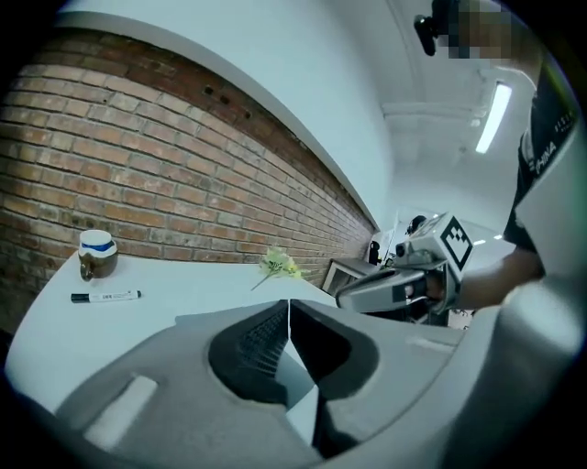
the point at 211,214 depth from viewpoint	52 cm.
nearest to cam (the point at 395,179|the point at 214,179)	The point at 214,179.
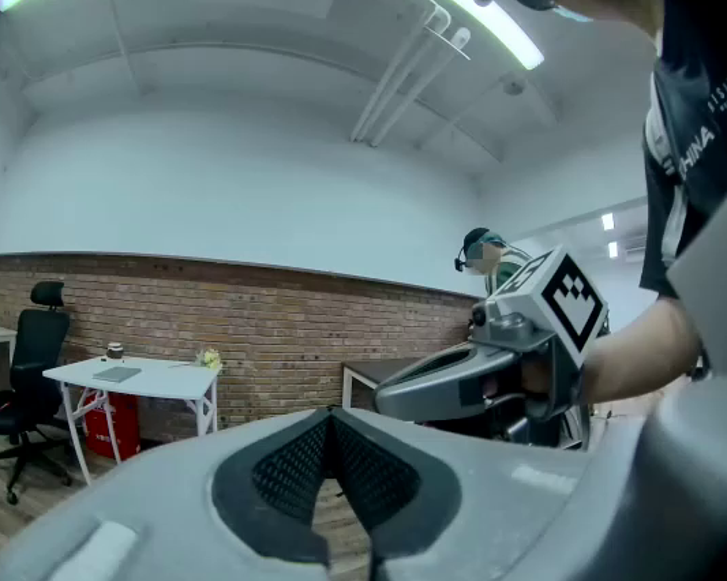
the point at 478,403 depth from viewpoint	11 cm.
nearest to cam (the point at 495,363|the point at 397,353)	The point at 495,363.
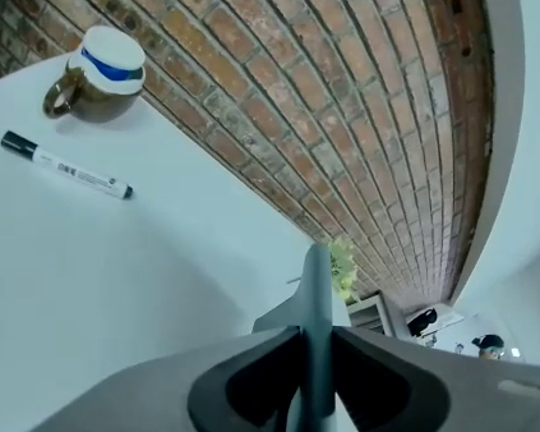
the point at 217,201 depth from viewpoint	33 cm.
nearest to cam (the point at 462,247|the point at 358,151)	The point at 358,151.
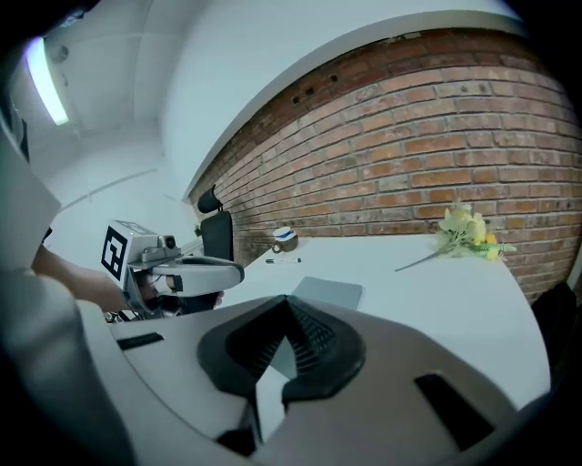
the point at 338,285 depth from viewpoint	30 cm.
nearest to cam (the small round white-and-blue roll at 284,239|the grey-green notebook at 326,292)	The grey-green notebook.
